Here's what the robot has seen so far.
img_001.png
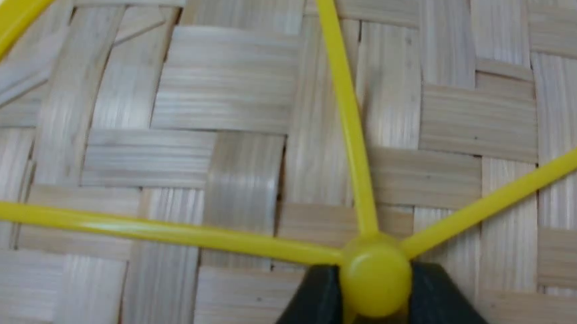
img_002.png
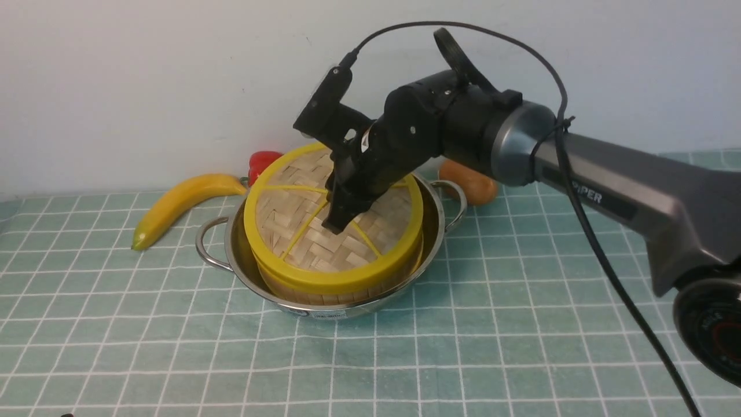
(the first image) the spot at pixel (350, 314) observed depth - 12 cm.
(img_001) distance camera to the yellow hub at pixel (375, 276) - 11 cm.
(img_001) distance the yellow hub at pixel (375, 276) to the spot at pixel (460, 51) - 6 cm.
